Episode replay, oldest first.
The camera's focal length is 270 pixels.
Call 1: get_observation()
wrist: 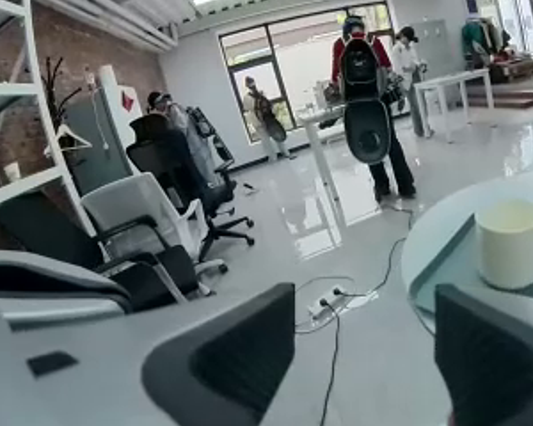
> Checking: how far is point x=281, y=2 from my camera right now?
384 cm
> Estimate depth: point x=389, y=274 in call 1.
129 cm
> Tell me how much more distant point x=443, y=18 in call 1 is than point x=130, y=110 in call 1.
118 cm
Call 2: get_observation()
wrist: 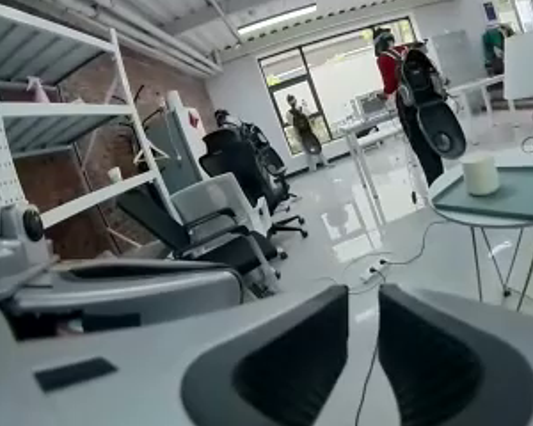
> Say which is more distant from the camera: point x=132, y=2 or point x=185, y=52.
Point x=185, y=52
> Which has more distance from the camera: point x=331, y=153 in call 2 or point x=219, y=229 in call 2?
Point x=331, y=153 in call 2
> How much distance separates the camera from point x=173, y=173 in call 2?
254 cm
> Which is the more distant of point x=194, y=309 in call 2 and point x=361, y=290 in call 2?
Point x=361, y=290 in call 2
